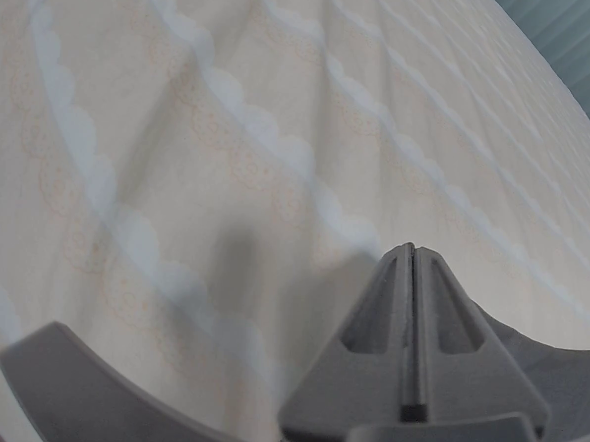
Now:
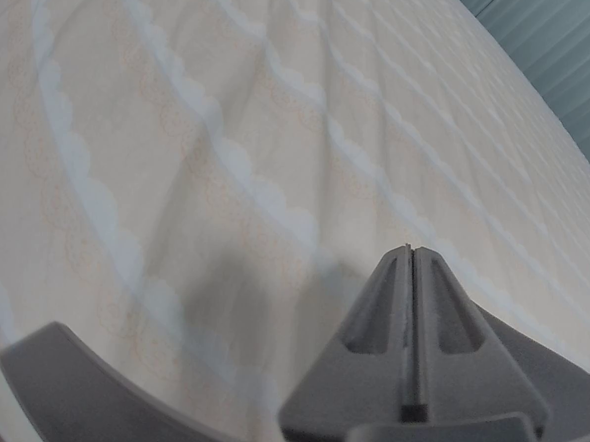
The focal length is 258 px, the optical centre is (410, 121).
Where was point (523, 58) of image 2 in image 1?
[530, 26]
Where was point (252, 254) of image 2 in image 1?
[239, 184]
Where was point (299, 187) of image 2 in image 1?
[294, 117]
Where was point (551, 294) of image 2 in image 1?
[566, 253]
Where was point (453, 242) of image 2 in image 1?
[464, 188]
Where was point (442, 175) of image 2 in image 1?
[450, 121]
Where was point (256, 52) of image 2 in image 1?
out of view
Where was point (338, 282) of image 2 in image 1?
[336, 219]
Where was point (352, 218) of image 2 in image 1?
[352, 154]
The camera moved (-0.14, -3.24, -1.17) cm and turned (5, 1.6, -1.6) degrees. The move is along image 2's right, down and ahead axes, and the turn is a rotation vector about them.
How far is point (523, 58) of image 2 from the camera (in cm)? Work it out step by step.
Same point in image 1: (530, 26)
Lens distortion: too large to triangulate
Estimated depth ≈ 136.4 cm
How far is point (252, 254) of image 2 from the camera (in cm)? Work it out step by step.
Same point in image 1: (239, 184)
Lens distortion: too large to triangulate
Estimated depth ≈ 11.0 cm
